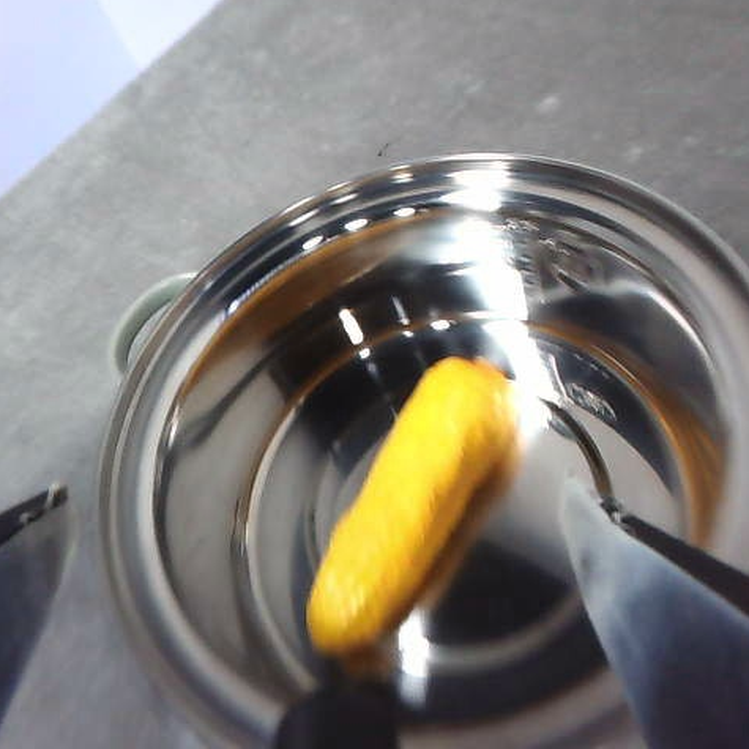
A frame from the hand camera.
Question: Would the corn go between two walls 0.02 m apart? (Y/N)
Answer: N

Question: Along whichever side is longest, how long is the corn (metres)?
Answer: approximately 0.131 m

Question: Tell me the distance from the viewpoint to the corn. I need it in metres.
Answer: approximately 0.283 m

